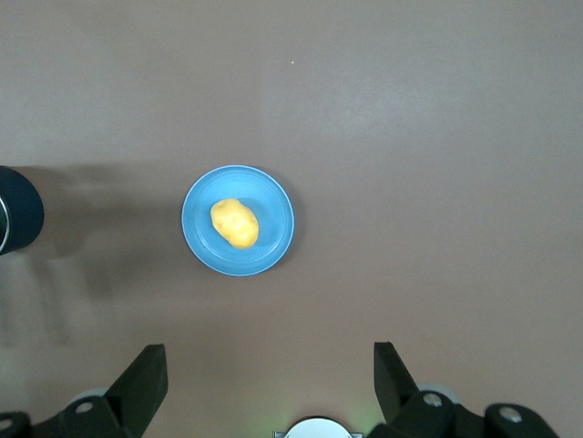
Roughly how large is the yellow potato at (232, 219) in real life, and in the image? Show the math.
Real span ≈ 9.0 cm
Endpoints: (216, 203), (254, 241)
Span in the image = √((254 - 216)² + (241 - 203)²) = 54 px
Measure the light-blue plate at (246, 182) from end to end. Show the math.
Real span ≈ 19.6 cm
Endpoints: (182, 220), (293, 220)
Span in the image = 293 - 182 = 111 px
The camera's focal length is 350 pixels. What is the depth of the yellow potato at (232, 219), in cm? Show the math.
Depth = focal length · real span / span in the image = 350 · 9.0 / 54 = 58.3 cm
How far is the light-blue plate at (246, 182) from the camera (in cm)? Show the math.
Depth = focal length · real span / span in the image = 350 · 19.6 / 111 = 61.8 cm
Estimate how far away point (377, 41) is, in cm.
56.6
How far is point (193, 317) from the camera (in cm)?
67.7
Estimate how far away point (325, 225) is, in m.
0.630
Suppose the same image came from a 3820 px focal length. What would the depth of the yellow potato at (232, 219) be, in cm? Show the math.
Depth = focal length · real span / span in the image = 3820 · 9.0 / 54 = 636.7 cm
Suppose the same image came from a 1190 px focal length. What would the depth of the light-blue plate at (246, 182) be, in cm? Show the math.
Depth = focal length · real span / span in the image = 1190 · 19.6 / 111 = 210.1 cm
